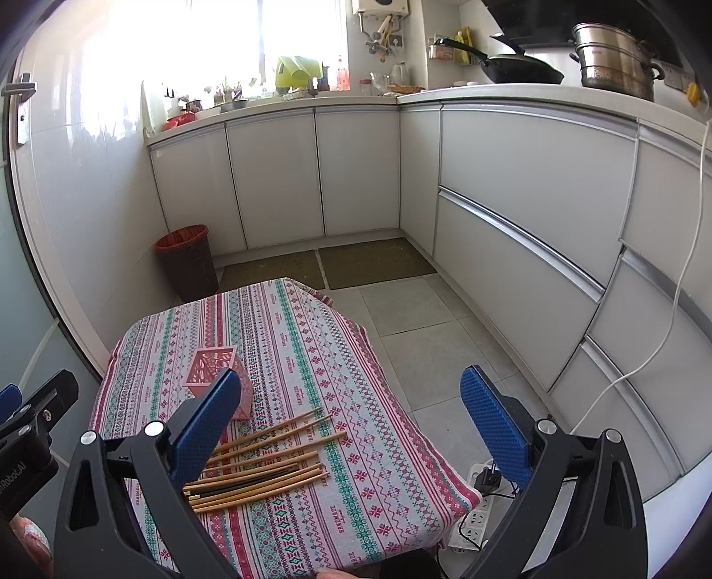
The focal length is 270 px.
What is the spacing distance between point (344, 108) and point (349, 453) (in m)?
1.293

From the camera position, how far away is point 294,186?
1227 millimetres

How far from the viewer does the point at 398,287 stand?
3.770 ft

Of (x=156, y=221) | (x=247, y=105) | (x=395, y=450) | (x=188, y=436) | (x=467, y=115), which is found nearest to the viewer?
(x=188, y=436)

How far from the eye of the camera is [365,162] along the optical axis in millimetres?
1228

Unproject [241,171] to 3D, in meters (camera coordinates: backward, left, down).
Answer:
(-1.117, 0.513, -0.575)

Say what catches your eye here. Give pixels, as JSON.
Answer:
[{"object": "black wok", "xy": [512, 71]}, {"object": "steel pot", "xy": [616, 67]}]

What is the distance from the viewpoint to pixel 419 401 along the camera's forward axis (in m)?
0.705

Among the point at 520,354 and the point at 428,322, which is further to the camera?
the point at 428,322

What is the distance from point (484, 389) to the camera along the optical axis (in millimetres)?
90

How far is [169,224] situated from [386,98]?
1238mm

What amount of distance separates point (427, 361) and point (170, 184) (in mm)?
1362

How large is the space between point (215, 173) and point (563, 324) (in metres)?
1.428

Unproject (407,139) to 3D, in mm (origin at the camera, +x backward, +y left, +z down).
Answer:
(-1121, -262, -724)

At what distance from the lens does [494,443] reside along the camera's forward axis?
78 millimetres

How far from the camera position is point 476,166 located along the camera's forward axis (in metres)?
0.714

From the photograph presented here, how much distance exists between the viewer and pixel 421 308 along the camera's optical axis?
1.030m

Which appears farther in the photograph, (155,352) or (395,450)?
(155,352)
